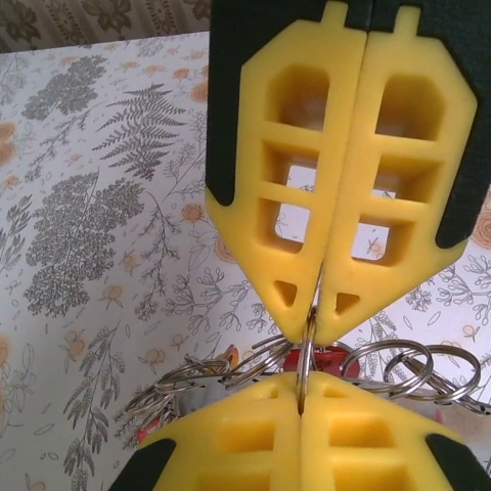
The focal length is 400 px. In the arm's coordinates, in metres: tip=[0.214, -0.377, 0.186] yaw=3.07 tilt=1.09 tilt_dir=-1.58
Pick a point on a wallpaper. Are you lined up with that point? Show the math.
Wallpaper: at (100, 275)
Going straight down, the gripper lands at: (335, 476)
Gap right in the image ≈ -0.181 m
Gap up in the image ≈ 0.145 m
Image right, in the arm's axes = (cos(yaw), sin(yaw)) = (cos(3.07), sin(3.07)) = (-0.997, 0.072)
Image up, in the arm's axes = (-sin(yaw), cos(yaw)) = (-0.072, -0.997)
Move = gap right × image right + gap up × image up = -0.181 × (-0.997, 0.072) + 0.145 × (-0.072, -0.997) = (0.170, -0.158) m
New position = tip + move = (0.214, -0.377) + (0.170, -0.158) = (0.384, -0.535) m
Length of the move = √(0.170² + (-0.158)²) = 0.232 m
Lined up (within 0.02 m)? 0.232 ≥ 0.02, so no
